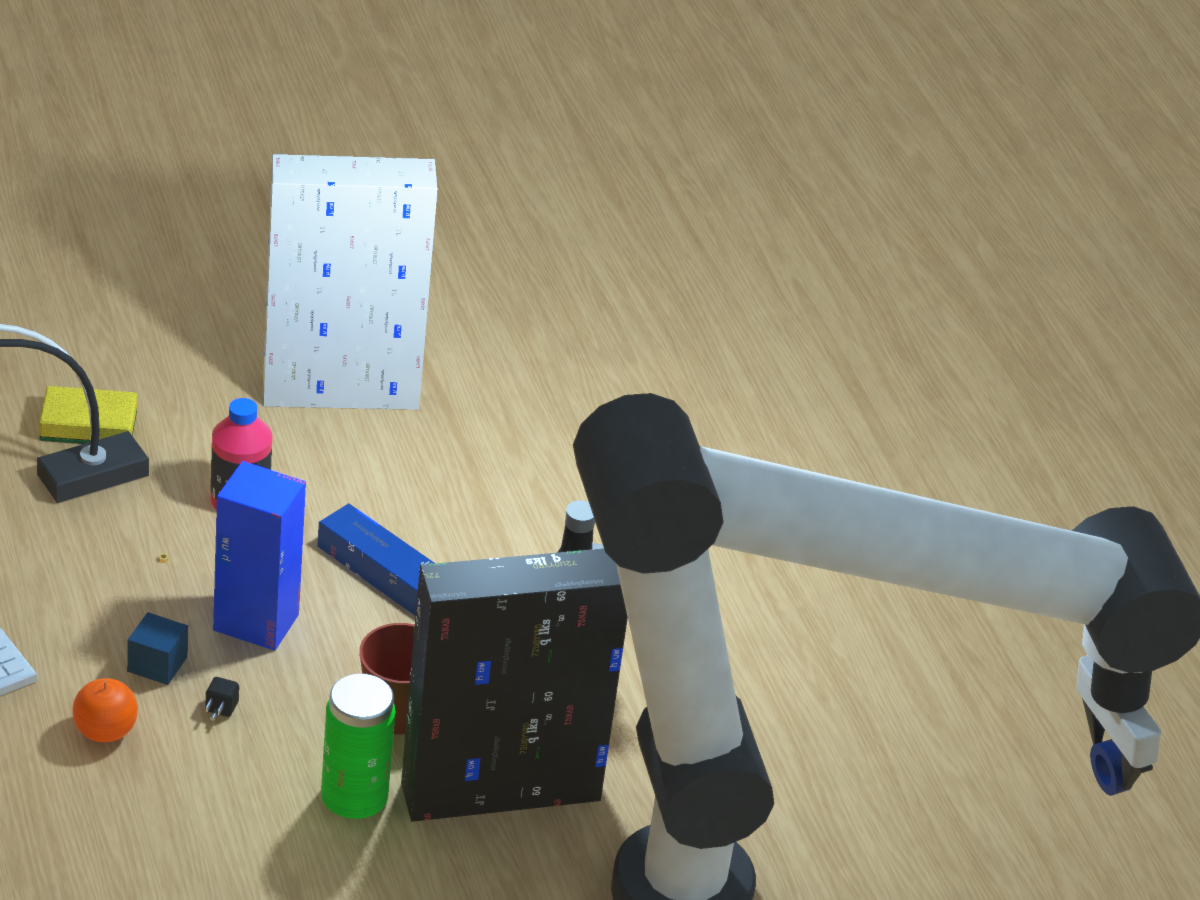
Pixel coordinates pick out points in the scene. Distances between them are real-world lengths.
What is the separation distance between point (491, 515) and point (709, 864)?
2.038 feet

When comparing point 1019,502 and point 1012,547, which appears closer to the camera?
point 1012,547

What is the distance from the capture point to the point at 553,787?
304.2 cm

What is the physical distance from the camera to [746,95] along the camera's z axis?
161.00 inches

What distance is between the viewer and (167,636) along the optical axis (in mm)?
3125

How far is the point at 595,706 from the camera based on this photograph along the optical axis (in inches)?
117.34

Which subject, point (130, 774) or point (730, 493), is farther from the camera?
point (130, 774)

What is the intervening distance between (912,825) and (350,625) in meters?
0.627

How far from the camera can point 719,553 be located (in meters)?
3.379

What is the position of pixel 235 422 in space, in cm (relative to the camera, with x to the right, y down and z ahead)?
(-39.1, -2.9, 328.0)

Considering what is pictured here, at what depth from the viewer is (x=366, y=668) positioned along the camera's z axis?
3062 millimetres

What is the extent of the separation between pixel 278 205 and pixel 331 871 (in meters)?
0.762

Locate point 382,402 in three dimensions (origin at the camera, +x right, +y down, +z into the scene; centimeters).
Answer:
(-24.9, -5.4, 350.3)

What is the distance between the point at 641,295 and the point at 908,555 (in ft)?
3.575

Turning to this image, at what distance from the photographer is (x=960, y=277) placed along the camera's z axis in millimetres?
3822

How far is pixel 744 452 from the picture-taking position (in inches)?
138.46
